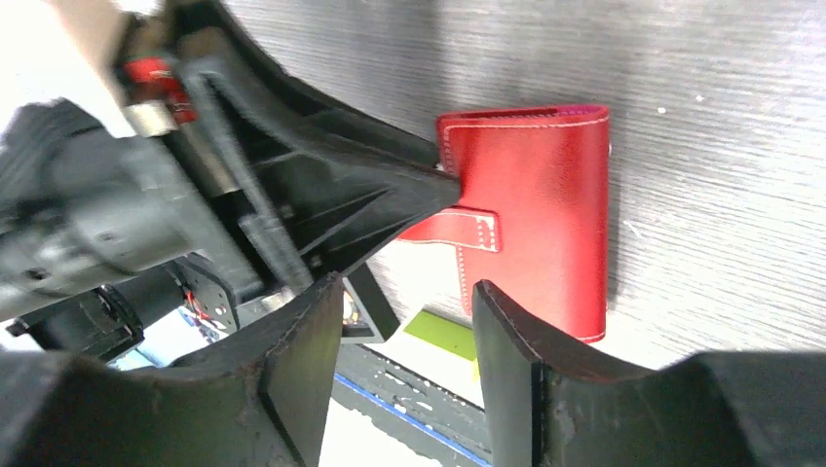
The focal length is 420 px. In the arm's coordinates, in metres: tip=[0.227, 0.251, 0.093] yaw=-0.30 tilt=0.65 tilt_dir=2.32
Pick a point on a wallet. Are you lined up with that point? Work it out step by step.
Wallet: at (523, 228)
Spot straight below the gripper: (480, 214)
Error right in the image ≈ 0.020 m
Error up in the image ≈ 0.000 m
Image right, in the arm's axes = (cos(yaw), sin(yaw)) = (cos(-0.30), sin(-0.30)) = (0.955, -0.296)
Image up, in the arm's axes = (-sin(yaw), cos(yaw)) = (0.296, 0.955)
Move = error right · image right + error up · image up = 0.020 · (0.955, -0.296) + 0.000 · (0.296, 0.955) = (0.019, -0.006) m
Goal = tip + move = (0.227, 0.251) + (0.019, -0.006) = (0.246, 0.245) m
Distance to move = √(0.019² + (-0.006)²) = 0.01992 m
Lined up (within 0.02 m)? 0.01992 < 0.02, so yes
